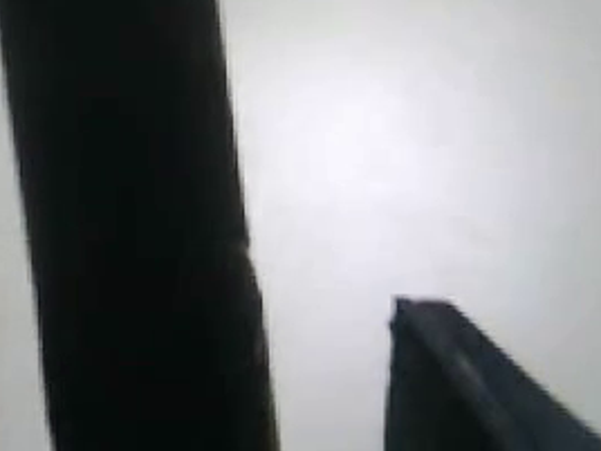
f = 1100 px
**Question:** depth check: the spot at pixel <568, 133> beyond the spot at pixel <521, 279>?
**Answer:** yes

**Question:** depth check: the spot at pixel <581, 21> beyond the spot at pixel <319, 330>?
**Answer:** yes

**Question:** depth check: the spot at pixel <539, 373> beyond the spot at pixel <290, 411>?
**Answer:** yes

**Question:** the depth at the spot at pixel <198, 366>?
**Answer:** The spot at pixel <198, 366> lies at roughly 8.9 cm from the camera.

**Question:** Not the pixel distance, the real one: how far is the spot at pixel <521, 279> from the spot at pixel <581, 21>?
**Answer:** The spot at pixel <521, 279> and the spot at pixel <581, 21> are 21.6 cm apart.

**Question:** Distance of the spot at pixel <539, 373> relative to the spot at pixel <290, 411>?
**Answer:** Taking depth into account, the spot at pixel <290, 411> and the spot at pixel <539, 373> are 11.2 cm apart.

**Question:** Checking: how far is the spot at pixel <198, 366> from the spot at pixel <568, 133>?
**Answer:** A straight line from the spot at pixel <198, 366> to the spot at pixel <568, 133> would be 48.8 cm long.

